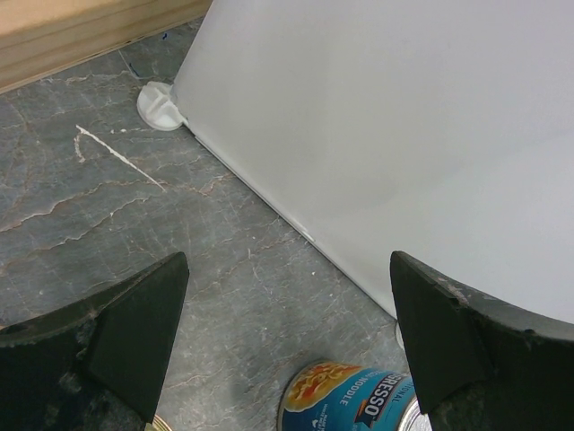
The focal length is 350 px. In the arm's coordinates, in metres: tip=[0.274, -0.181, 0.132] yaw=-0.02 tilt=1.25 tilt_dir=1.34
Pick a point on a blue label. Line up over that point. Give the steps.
Blue label: at (371, 400)
Where the gripper would land: (195, 286)
Error right in the image ≈ 0.082 m
Error up in the image ≈ -0.068 m
Image right, in the arm's axes = (cos(yaw), sin(yaw)) = (cos(-0.02), sin(-0.02)) = (1.000, -0.020)
Image up, in the arm's axes = (-sin(yaw), cos(yaw)) = (0.020, 1.000)
Move = error right * image right + error up * image up = 0.082 * (1.000, -0.020) + (-0.068) * (0.020, 1.000) = (0.081, -0.070) m
Target = tip + move = (0.274, -0.181) + (0.081, -0.070) = (0.355, -0.251) m
Length of the move = sqrt(0.081^2 + (-0.070)^2) = 0.107 m
Lined up already (within 0.02 m)? 0.107 >= 0.02, so no
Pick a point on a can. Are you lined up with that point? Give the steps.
Can: at (332, 395)
Where the gripper would land: (195, 286)
Error right in the image ≈ 0.078 m
Error up in the image ≈ -0.069 m
Image right, in the arm's axes = (cos(yaw), sin(yaw)) = (cos(-0.02), sin(-0.02)) = (1.000, -0.020)
Image up, in the arm's axes = (-sin(yaw), cos(yaw)) = (0.020, 1.000)
Move = error right * image right + error up * image up = 0.078 * (1.000, -0.020) + (-0.069) * (0.020, 1.000) = (0.077, -0.071) m
Target = tip + move = (0.274, -0.181) + (0.077, -0.071) = (0.351, -0.252) m
Length of the move = sqrt(0.077^2 + (-0.071)^2) = 0.105 m
Lined up (within 0.02 m)? 0.105 >= 0.02, so no
